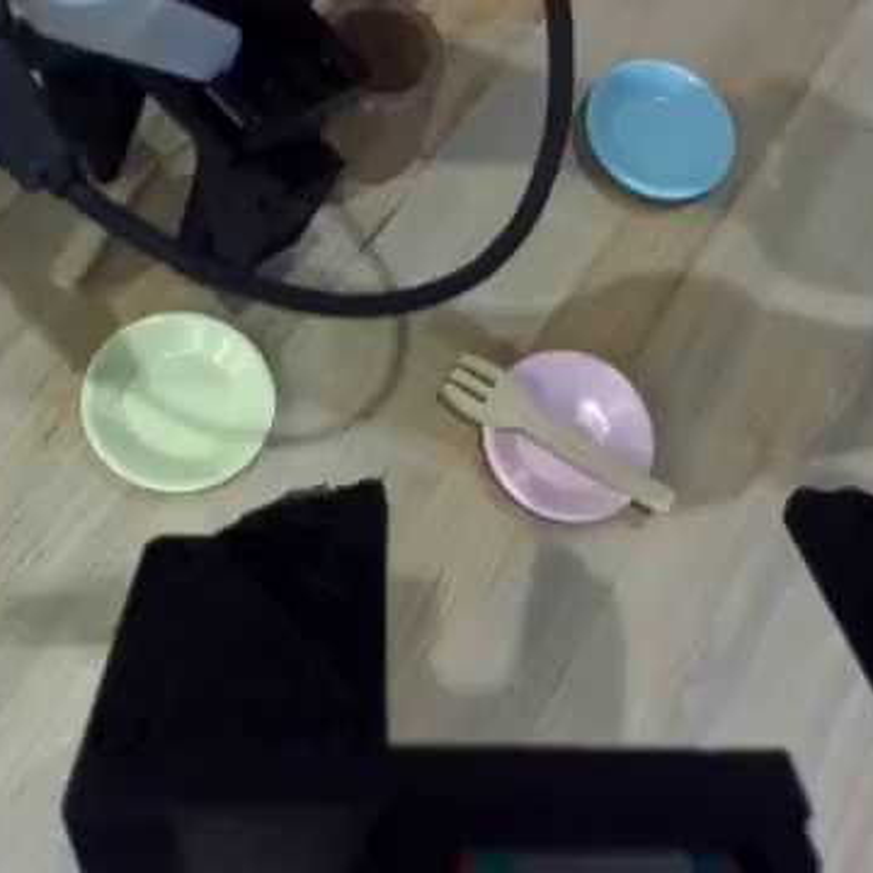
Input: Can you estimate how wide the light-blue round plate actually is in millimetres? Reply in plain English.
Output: I'd estimate 79 mm.
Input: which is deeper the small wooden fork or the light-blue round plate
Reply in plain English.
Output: The light-blue round plate is further.
